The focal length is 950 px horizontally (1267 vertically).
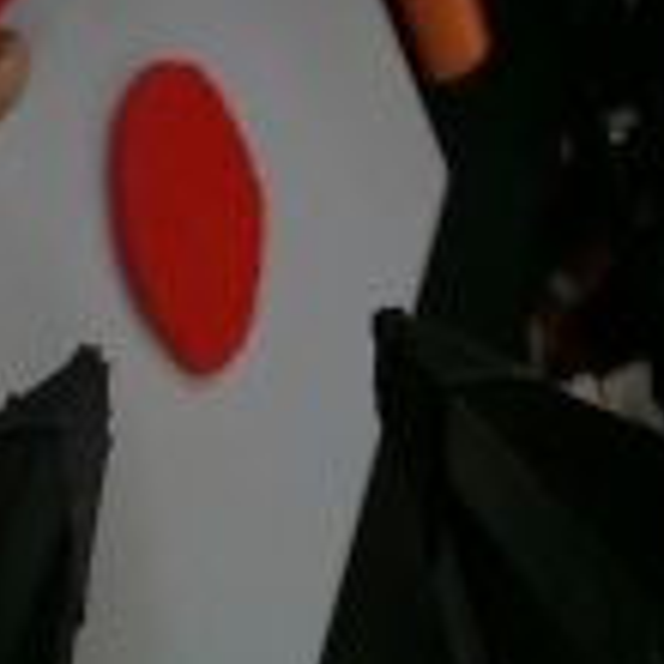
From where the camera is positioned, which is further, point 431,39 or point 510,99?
point 510,99

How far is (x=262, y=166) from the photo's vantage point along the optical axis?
335 millimetres

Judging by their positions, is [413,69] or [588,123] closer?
[413,69]

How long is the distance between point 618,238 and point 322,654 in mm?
453

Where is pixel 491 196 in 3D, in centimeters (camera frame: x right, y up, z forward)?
(8.7, 5.7, 53.2)

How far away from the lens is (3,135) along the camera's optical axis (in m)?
0.233

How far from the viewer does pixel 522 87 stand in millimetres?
599

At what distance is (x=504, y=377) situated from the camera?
4.82 inches

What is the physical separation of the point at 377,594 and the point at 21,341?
0.186 m

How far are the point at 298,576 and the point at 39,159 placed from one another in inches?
5.76

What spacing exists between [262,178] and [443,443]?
0.724 feet

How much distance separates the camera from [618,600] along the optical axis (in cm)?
8.5

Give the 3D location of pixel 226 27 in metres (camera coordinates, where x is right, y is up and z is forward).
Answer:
(-0.037, 0.081, 0.325)

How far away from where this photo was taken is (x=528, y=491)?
0.327 feet

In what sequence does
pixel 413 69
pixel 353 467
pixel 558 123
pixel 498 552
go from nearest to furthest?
pixel 498 552
pixel 353 467
pixel 413 69
pixel 558 123

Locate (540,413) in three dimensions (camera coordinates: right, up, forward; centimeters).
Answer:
(2.3, -0.7, 11.1)

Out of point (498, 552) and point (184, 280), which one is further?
point (184, 280)

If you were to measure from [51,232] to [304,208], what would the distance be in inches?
5.13

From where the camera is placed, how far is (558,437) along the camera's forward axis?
105 millimetres

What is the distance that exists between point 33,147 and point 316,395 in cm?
14.2

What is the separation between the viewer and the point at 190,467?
11.34 inches

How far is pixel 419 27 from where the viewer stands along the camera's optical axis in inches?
17.42

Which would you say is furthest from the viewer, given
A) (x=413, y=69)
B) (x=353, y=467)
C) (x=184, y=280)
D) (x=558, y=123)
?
(x=558, y=123)
